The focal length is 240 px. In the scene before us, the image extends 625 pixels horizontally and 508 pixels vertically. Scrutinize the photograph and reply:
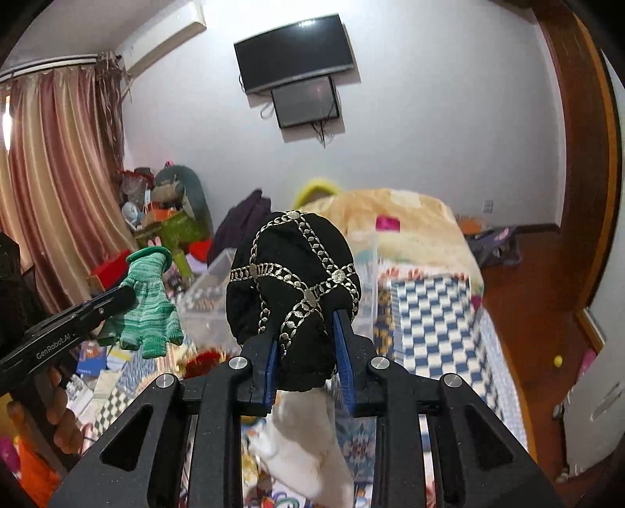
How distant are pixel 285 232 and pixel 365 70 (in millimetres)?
1601

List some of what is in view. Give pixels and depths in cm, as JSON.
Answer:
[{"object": "white cloth", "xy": [309, 449], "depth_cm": 15.1}]

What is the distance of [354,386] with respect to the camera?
67mm

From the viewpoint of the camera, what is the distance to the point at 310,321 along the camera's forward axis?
4.26 inches

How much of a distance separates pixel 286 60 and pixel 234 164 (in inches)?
33.47

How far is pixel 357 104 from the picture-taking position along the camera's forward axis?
128.3cm

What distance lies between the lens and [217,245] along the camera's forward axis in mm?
984

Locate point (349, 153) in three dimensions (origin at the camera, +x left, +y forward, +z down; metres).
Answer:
(-0.287, 1.464, -0.696)

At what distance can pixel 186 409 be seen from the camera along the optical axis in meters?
0.061

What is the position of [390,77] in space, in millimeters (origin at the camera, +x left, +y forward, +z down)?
(-541, 1137, -1146)

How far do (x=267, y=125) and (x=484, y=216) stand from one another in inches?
67.89

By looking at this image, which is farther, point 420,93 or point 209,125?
point 209,125

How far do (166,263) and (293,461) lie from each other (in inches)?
8.66

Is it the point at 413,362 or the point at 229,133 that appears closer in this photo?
the point at 413,362

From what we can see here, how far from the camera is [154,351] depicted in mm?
153

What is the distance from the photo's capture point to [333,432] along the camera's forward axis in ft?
0.527

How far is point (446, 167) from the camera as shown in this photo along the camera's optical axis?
1.353 m
